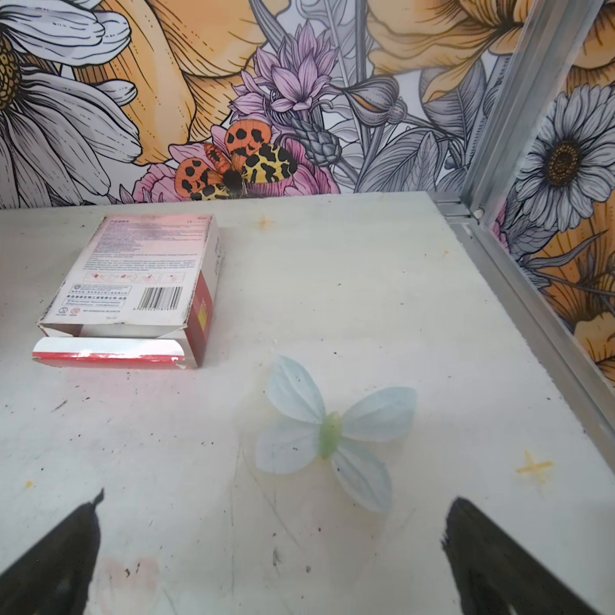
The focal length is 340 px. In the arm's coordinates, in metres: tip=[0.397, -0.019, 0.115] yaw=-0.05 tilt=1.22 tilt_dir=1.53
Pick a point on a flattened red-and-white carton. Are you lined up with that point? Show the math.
Flattened red-and-white carton: pixel (134, 288)
Spot straight below the gripper: (277, 585)
Gap right in the image: about -0.104 m
Gap up in the image: about 0.161 m
Image right, in the arm's axes = (cos(yaw), sin(yaw)) = (cos(-0.05), sin(-0.05)) = (0.999, -0.050)
Image up, in the arm's axes = (-sin(yaw), cos(yaw)) = (0.050, 0.999)
Move = gap right * image right + gap up * image up = -0.104 * (0.999, -0.050) + 0.161 * (0.050, 0.999) = (-0.096, 0.166) m
Goal = tip + move = (0.397, -0.019) + (-0.096, 0.166) = (0.301, 0.147) m
Length of the move = sqrt((-0.096)^2 + 0.166^2) = 0.192 m
Lined up (within 0.02 m)? 0.192 >= 0.02, so no
